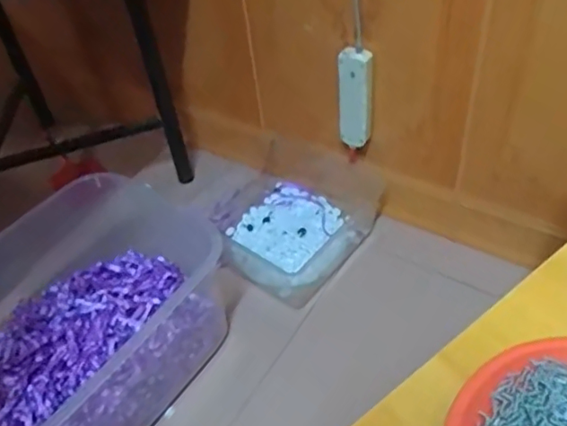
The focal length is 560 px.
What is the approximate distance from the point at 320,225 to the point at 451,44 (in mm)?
481

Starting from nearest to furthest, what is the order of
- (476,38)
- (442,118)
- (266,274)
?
1. (476,38)
2. (442,118)
3. (266,274)

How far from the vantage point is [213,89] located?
129.3cm

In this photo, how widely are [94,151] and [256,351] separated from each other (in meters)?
0.715

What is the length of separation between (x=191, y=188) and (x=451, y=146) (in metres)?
0.627

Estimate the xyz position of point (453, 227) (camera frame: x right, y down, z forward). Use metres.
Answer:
(0.344, 0.030, 1.144)

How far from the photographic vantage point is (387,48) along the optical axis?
0.949 metres

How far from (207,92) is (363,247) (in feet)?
1.644

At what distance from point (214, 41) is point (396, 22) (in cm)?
45.0

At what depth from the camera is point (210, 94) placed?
1301 mm

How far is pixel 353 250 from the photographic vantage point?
118.2cm

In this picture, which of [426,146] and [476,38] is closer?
[476,38]

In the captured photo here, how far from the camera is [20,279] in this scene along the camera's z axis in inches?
48.38

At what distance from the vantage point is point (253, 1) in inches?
40.53

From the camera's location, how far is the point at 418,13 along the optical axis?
88.0 cm

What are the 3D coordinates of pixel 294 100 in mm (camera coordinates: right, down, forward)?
(24, -245, 1230)

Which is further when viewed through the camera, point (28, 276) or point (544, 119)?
point (28, 276)

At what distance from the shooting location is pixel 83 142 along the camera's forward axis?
140.6 cm

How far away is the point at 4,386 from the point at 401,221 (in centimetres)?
79.2

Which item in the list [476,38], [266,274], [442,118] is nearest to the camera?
[476,38]

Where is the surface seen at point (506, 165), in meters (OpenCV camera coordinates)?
(0.391, -0.083, 0.991)

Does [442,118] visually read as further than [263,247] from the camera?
No

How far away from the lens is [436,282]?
1.136m
